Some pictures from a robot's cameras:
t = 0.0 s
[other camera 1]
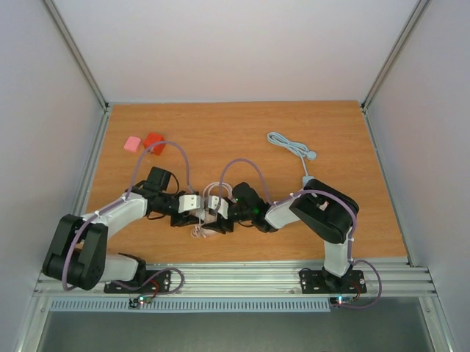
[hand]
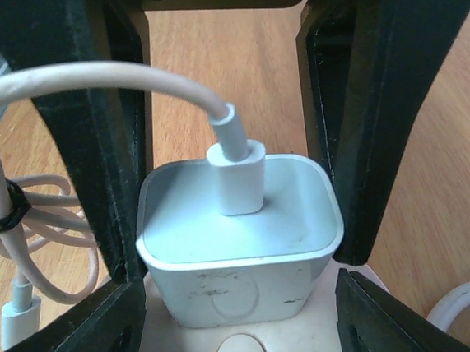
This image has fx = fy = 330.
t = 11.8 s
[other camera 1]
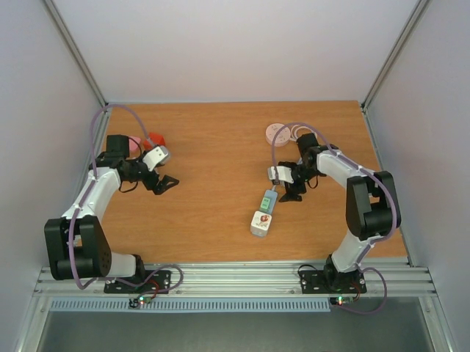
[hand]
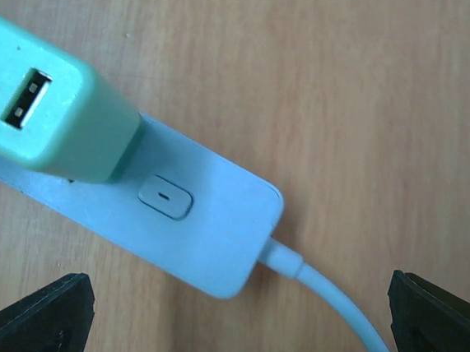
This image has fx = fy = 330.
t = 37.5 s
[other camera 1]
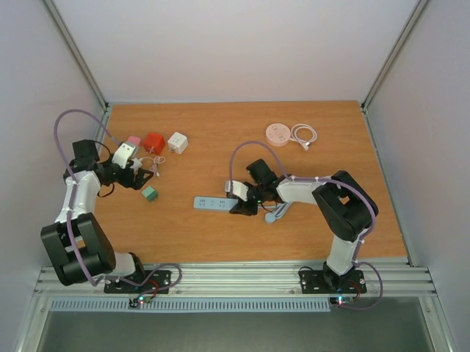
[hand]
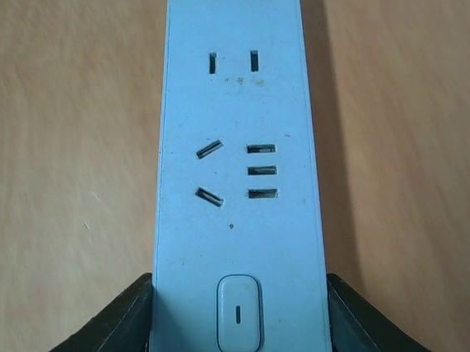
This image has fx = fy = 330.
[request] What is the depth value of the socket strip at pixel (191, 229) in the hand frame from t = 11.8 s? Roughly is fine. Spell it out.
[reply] eleven centimetres
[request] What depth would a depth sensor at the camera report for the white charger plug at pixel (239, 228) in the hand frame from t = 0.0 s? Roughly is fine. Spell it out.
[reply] seven centimetres
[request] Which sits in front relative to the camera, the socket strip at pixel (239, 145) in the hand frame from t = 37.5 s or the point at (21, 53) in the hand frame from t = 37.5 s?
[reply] the socket strip at pixel (239, 145) in the hand frame from t = 37.5 s
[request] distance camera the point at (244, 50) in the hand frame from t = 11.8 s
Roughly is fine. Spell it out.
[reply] fourteen centimetres
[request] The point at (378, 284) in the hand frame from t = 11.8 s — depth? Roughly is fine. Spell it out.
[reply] fourteen centimetres
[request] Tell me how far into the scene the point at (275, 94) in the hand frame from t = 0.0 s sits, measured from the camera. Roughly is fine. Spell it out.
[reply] twenty-one centimetres
